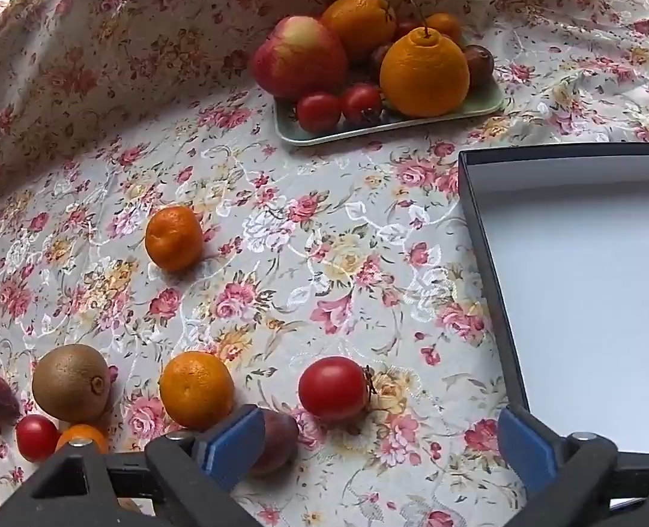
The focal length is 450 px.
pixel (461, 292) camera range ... 25.2 centimeters
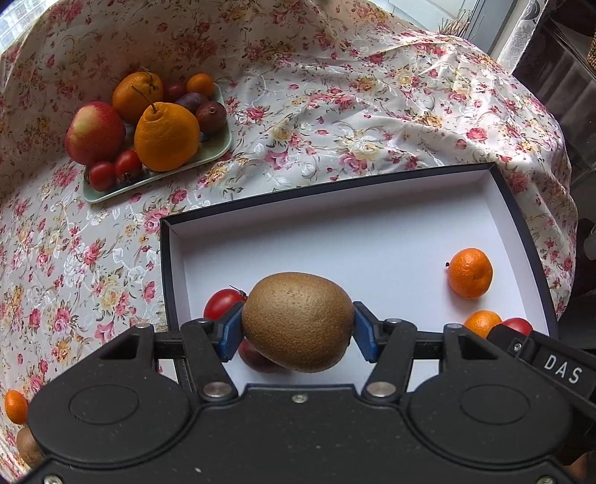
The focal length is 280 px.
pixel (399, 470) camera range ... 3.5 centimeters
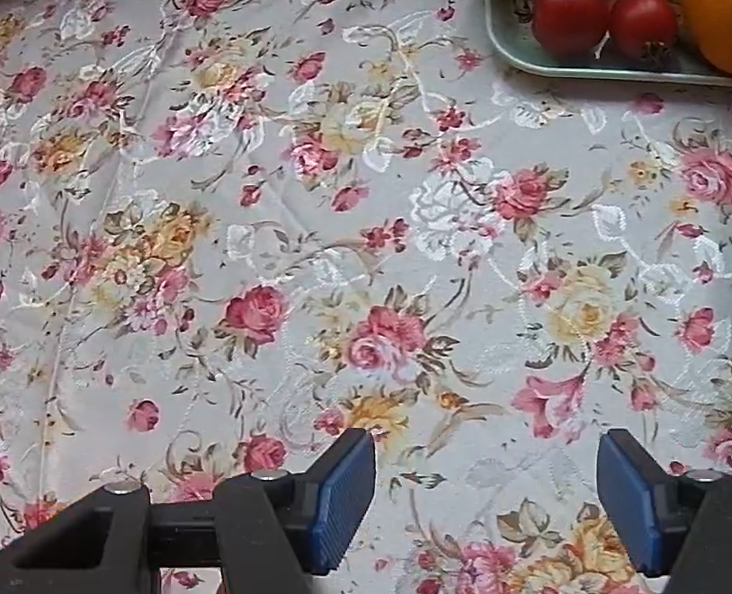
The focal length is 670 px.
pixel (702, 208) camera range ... 24.2 centimeters
